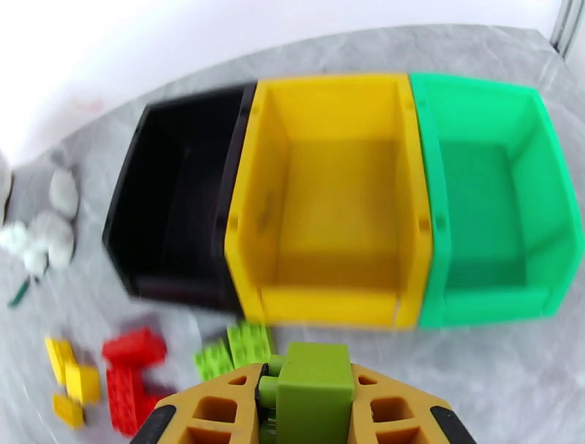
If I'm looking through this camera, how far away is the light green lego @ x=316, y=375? 6.9 centimetres from the camera.
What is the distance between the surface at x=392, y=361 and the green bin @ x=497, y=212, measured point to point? approx 15.5 centimetres
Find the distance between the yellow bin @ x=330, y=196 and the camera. Roughly 26.4 centimetres from the viewpoint.
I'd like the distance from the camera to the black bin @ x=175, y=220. I'd say 29.2 centimetres.
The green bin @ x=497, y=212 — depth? 22.8 centimetres from the camera.
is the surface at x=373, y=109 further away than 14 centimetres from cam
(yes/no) Yes.
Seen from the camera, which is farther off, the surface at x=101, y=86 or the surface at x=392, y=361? I'd go with the surface at x=101, y=86.
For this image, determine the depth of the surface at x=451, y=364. Around 19.9 centimetres.
